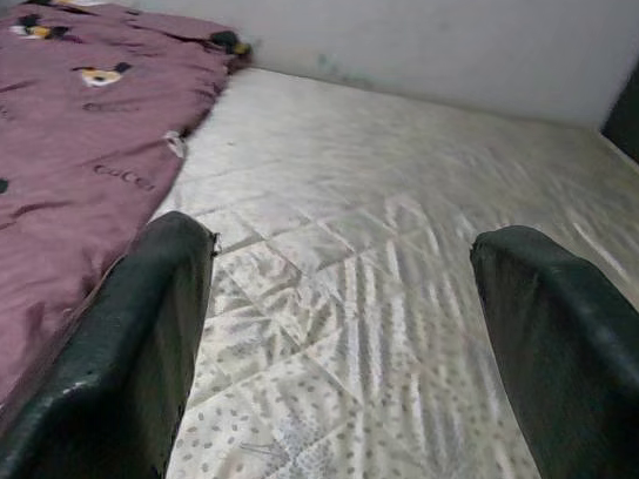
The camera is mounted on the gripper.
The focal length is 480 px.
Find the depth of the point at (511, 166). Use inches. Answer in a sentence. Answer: In this image, the depth of the point at (511, 166) is roughly 43 in.
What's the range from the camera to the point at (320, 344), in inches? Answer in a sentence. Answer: From where the picture was taken, the point at (320, 344) is about 22 in away.
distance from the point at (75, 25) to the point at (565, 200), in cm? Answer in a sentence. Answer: The Euclidean distance from the point at (75, 25) to the point at (565, 200) measures 121 cm.
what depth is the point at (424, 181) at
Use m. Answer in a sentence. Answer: The point at (424, 181) lies at roughly 0.94 m from the camera.
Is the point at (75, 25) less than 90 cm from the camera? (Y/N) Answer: N.
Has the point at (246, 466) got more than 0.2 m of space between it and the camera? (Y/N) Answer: Y.
